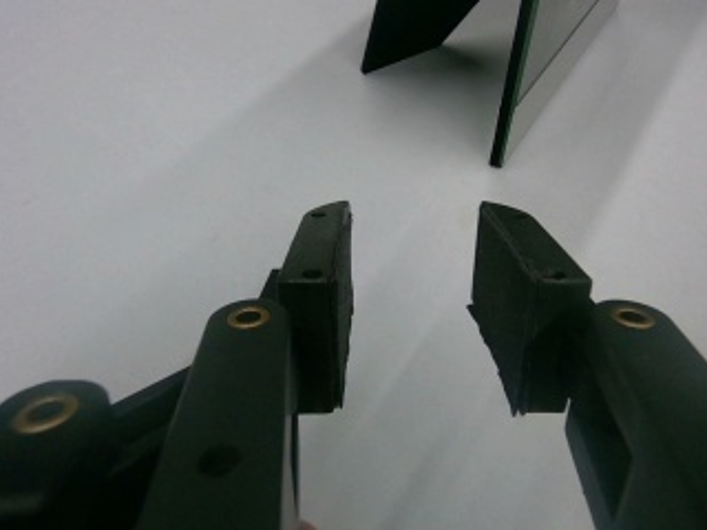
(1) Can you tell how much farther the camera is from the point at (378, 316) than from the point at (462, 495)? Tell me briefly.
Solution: The point at (378, 316) is 2.6 centimetres farther back.
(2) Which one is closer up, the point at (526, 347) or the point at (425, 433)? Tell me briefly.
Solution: The point at (526, 347), it seems.
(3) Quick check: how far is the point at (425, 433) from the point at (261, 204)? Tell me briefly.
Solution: 9.6 centimetres
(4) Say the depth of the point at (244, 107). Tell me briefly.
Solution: Looks like 19.8 centimetres.
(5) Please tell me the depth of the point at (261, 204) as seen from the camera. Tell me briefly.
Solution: 17.4 centimetres or so.
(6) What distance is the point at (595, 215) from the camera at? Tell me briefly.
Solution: Approximately 18.6 centimetres.
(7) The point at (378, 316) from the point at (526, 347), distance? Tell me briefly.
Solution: Close to 8.2 centimetres.
